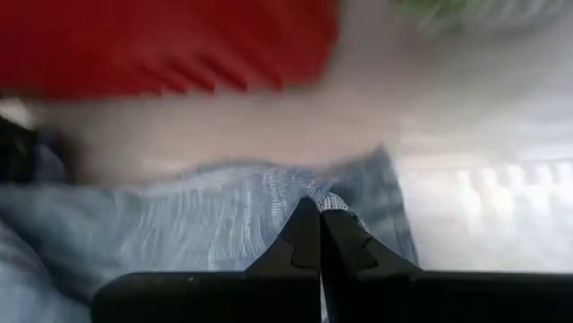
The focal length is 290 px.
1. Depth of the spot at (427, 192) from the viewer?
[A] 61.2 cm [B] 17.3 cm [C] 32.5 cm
[B] 17.3 cm
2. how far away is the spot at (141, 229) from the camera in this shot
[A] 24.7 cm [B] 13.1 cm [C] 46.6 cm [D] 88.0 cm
[A] 24.7 cm
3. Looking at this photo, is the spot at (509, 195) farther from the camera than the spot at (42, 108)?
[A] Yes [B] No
[B] No
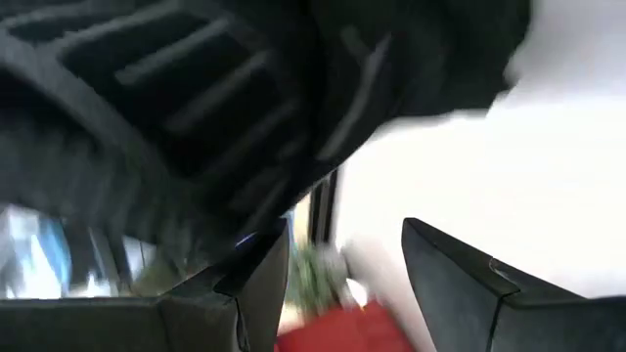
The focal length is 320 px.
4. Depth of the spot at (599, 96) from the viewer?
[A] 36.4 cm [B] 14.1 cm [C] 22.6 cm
[C] 22.6 cm
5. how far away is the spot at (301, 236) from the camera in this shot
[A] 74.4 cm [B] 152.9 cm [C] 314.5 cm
[A] 74.4 cm
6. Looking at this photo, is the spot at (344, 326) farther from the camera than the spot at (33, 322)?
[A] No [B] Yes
[B] Yes
